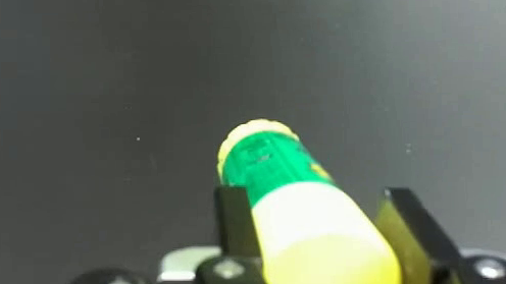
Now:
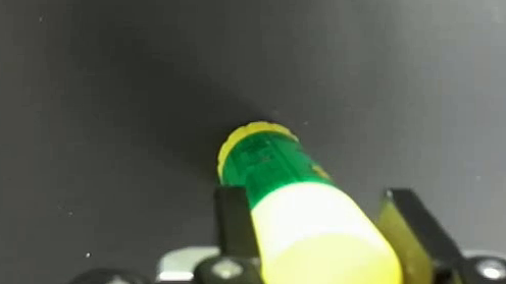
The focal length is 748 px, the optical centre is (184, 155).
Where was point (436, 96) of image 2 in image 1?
[401, 20]
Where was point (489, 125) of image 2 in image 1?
[442, 43]
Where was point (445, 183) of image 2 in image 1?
[408, 88]
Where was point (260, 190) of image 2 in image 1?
moved
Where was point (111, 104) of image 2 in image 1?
[155, 25]
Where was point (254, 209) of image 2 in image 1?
moved
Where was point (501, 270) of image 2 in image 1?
on the gripper
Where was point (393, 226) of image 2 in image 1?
on the gripper
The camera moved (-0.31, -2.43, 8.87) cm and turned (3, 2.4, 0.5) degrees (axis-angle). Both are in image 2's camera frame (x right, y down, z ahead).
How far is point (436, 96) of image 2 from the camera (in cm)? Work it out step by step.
Match in image 1: (401, 20)
Lens distortion: small
Corrected for the turn = (401, 20) rotated by (-3, -2.4, -0.5) degrees = (365, 60)
Disparity in x = 365 - 436 = -71 px
Pixels from centre = 365 - 184 = 181 px
Depth = (focal length * move right - pixels from centre * move ahead) / disparity = (748 * (-0.31) - 181 * 8.87) / (-71) = (-231.88 - 1605.47) / (-71) = -1837.35 / (-71) = 25.9 cm
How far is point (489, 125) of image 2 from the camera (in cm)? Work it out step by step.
Match in image 1: (442, 43)
Lens distortion: small
Corrected for the turn = (442, 43) rotated by (-3, -2.4, -0.5) degrees = (405, 82)
Disparity in x = 405 - 489 = -84 px
Pixels from centre = 405 - 184 = 221 px
Depth = (focal length * move right - pixels from centre * move ahead) / disparity = (748 * (-0.31) - 221 * 8.87) / (-84) = (-231.88 - 1960.27) / (-84) = -2192.15 / (-84) = 26.1 cm
